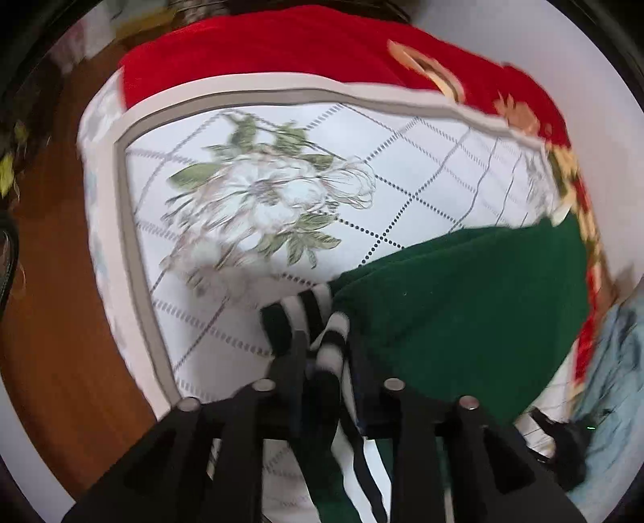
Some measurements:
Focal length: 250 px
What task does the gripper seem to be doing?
It seems to be handling a piece of clothing, perhaps to fold it or spread it out.

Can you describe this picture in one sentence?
A black gripper holds a green garment with black and white striped trim over a white quilted cover with a floral design, with red patterned cloth along the far edge.

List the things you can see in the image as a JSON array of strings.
["black gripper", "green cloth with black and white stripes", "white quilted cover with floral print", "red patterned cloth", "light blue cloth", "brown surface"]

Give the depth of the white quilted bedspread @ (403, 193) relative to the camera.
8.0 in

Any idea how far point (370, 309) is from the white quilted bedspread @ (403, 193)?
4.5 in

For this image, determine the depth of point (433, 134).
8.9 in

